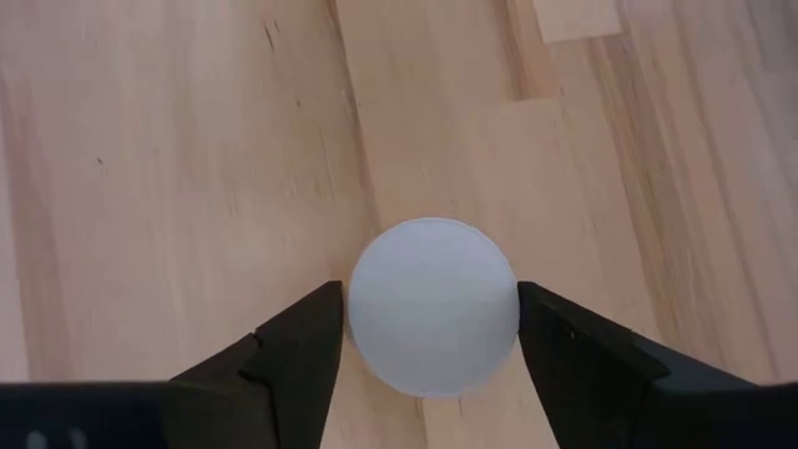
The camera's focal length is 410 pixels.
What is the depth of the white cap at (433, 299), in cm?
10.2
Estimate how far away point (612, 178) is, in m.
0.18
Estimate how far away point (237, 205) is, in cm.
16.3
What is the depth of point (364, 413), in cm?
15.9
